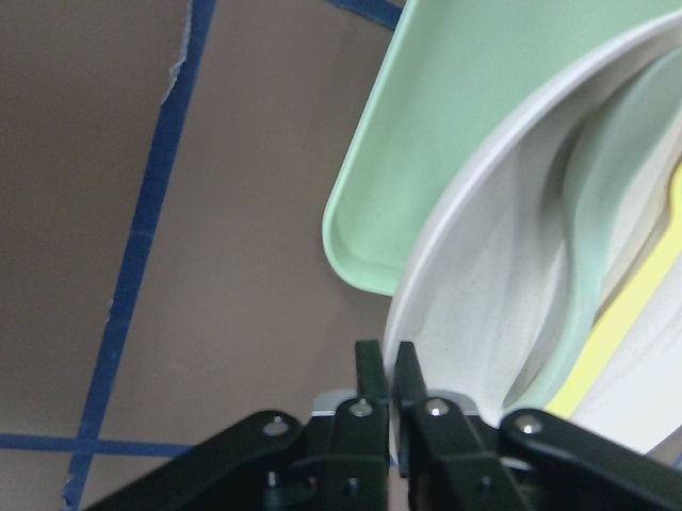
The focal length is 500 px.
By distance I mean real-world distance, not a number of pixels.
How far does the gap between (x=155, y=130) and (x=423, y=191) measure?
124 millimetres

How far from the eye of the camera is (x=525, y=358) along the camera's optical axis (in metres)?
0.19

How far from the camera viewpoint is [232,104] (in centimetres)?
20.2

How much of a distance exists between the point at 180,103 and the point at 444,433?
16.0cm

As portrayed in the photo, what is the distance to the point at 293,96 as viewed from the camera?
20.7cm

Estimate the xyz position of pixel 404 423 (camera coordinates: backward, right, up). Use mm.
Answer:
(-122, 13, -41)

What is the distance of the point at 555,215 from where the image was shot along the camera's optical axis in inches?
6.41

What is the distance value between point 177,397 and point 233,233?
0.317 feet

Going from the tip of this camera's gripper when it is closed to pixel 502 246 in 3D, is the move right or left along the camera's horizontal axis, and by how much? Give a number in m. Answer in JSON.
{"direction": "right", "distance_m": 0.037}

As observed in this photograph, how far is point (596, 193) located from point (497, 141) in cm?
4.5

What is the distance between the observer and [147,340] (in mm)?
238

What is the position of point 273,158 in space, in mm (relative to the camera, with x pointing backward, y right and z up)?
(-216, -33, 42)

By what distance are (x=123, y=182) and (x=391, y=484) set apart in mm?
174

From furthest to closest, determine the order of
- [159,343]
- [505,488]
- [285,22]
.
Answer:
[159,343] → [285,22] → [505,488]

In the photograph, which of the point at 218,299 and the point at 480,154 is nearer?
the point at 480,154

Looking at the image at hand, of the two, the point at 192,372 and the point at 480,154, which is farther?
the point at 192,372

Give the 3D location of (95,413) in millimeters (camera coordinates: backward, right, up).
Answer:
(-248, -127, -80)

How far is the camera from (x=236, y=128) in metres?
0.21

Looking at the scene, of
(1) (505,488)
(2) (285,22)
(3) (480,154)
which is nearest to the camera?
(1) (505,488)

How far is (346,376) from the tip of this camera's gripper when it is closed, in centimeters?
13.0

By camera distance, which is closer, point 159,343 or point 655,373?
point 655,373

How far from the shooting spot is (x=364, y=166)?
23.0 cm

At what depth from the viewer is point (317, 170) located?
0.737 ft

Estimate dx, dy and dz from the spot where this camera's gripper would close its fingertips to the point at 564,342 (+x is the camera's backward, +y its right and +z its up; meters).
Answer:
(-0.020, 0.066, 0.007)

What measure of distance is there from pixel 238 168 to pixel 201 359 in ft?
0.33

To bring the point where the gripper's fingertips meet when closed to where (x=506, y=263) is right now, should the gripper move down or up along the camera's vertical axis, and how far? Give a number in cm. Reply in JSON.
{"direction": "up", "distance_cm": 3.6}

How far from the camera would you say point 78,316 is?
0.22m
